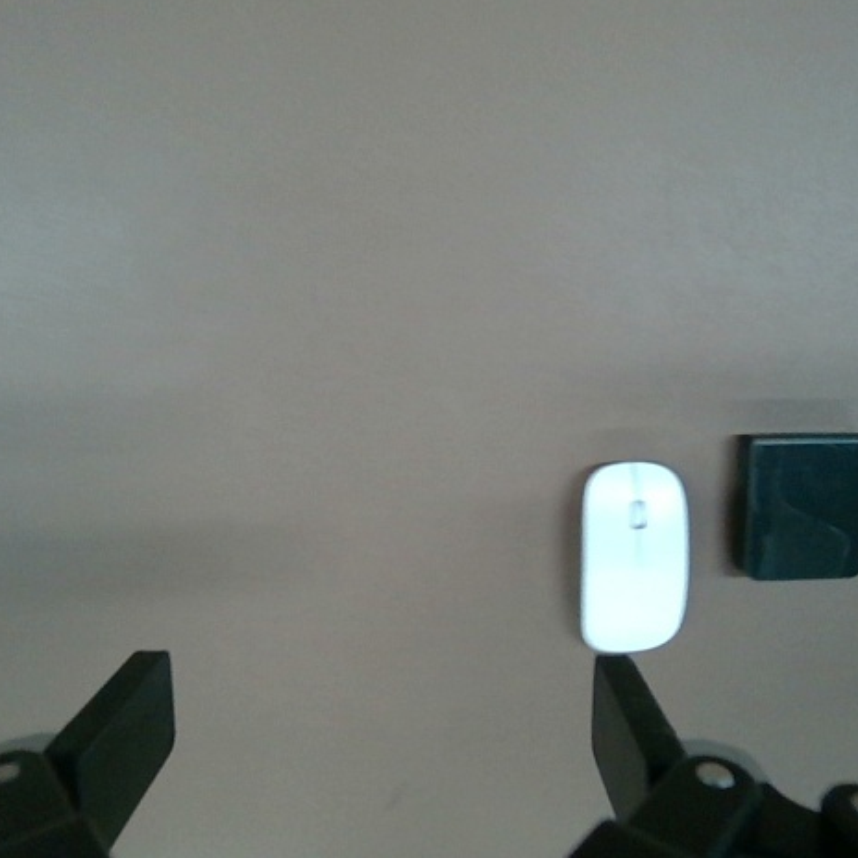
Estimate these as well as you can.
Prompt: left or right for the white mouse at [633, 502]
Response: Right

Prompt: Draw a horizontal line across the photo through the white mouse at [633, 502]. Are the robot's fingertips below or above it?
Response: Below

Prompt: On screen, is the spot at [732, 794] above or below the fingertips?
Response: Below

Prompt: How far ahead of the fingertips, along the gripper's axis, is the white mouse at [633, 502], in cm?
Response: 22.1 centimeters

